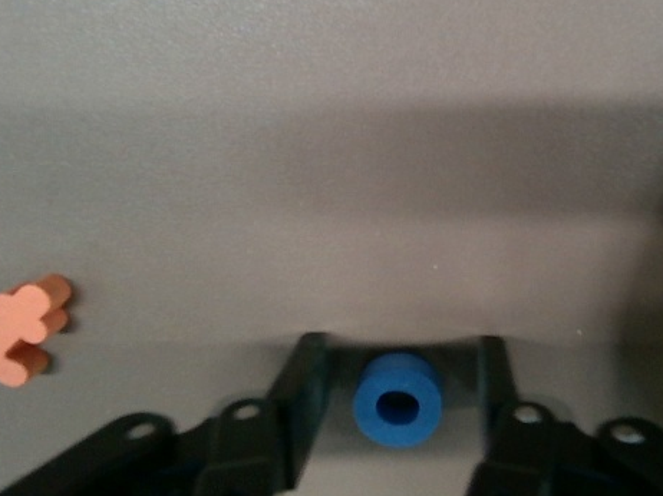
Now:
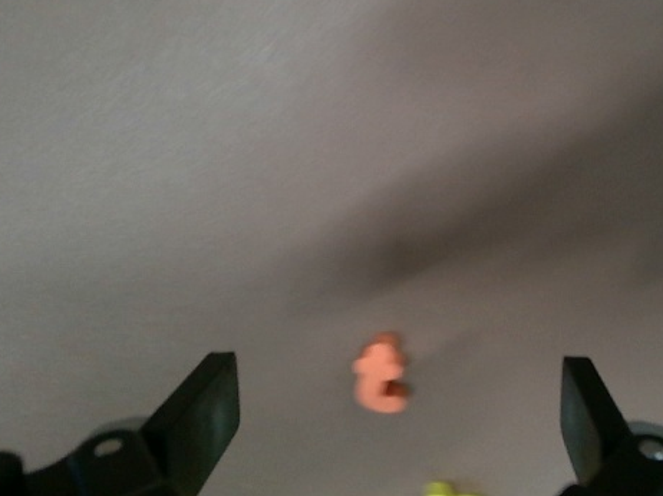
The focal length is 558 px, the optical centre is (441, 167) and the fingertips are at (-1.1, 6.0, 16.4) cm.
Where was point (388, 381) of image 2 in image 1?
[24, 342]
